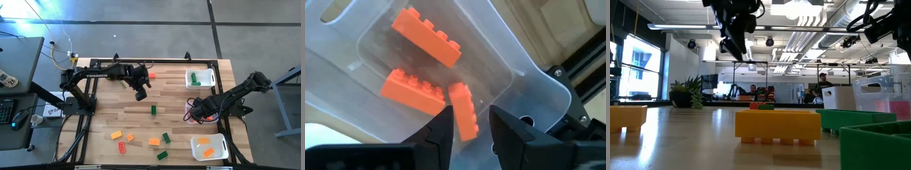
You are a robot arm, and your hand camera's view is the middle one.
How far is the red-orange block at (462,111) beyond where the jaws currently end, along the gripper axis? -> 51 mm
